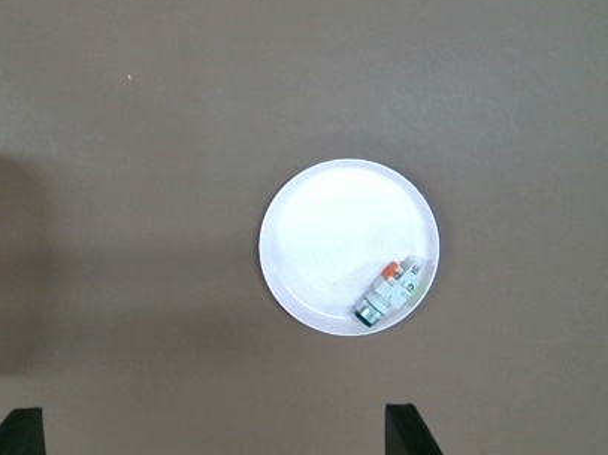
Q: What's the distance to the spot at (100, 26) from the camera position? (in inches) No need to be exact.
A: Approximately 24 inches.
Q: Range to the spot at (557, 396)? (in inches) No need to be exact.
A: Somewhere near 25 inches.
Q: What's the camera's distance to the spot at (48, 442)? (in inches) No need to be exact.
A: Estimated at 26 inches.
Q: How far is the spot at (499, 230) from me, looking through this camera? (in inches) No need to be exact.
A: Maybe 24 inches.
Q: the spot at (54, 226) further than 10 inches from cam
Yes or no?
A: yes
